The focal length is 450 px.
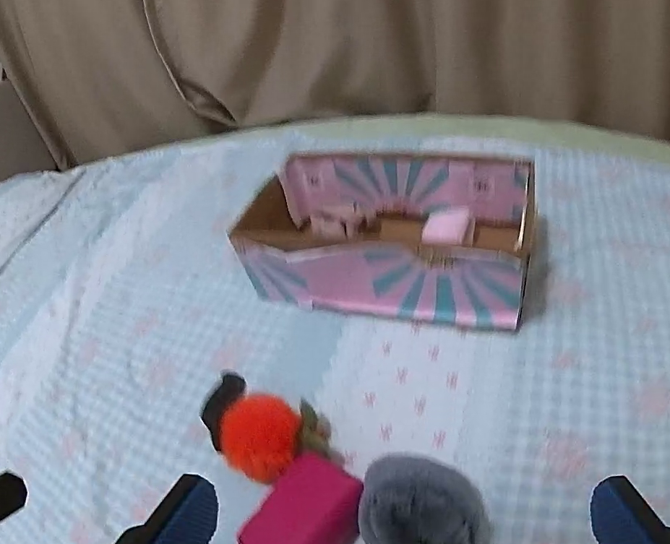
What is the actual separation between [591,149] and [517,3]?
32.5 centimetres

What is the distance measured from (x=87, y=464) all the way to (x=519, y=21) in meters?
0.982

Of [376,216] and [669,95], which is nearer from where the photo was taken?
[376,216]

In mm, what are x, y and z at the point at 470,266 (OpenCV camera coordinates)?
(120, -6, 386)

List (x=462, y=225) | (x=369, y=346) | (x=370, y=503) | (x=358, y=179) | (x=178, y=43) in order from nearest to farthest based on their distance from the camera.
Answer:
(x=370, y=503), (x=369, y=346), (x=462, y=225), (x=358, y=179), (x=178, y=43)

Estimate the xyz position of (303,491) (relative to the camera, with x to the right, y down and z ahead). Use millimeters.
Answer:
(-27, 164, 306)

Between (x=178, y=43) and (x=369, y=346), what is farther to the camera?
(x=178, y=43)

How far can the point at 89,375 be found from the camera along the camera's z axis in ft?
1.710

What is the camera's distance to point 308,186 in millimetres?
604

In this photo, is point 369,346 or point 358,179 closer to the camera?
point 369,346

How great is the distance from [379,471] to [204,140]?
98.4 cm

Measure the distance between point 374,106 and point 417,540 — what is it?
0.890m

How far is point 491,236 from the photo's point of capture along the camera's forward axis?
0.517 meters

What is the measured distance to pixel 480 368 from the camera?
392 mm

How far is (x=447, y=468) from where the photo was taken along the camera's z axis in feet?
0.913

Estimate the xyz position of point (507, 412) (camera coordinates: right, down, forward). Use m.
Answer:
(0.149, 0.120, 0.350)

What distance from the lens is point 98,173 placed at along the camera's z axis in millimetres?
1105

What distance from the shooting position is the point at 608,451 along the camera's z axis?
0.292 m

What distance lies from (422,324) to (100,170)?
1.079m

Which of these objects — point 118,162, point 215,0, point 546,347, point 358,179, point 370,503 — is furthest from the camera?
point 118,162

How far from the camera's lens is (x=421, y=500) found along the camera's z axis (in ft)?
0.803

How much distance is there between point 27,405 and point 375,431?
1.681 feet

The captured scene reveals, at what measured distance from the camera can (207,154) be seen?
946 millimetres
